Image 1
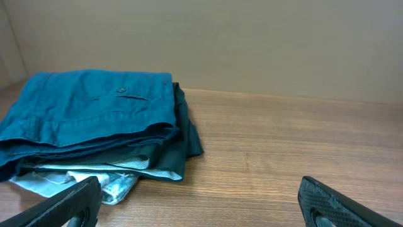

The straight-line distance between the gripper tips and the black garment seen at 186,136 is 23.3 cm.
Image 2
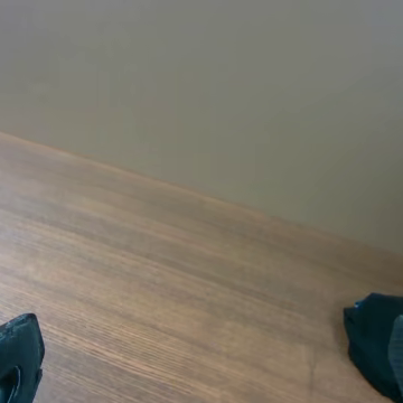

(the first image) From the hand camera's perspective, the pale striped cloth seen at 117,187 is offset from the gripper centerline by 13.0 cm down.
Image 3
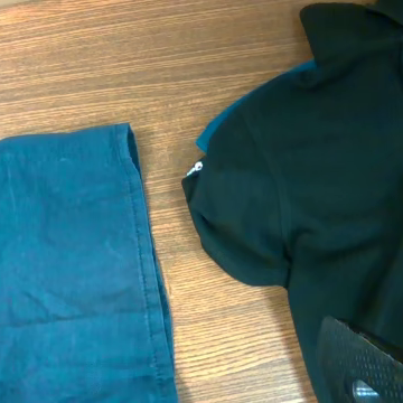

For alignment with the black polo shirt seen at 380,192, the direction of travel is right.
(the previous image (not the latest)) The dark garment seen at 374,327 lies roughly 34.6 cm from the fingertips.
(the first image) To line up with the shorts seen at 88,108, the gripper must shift left.
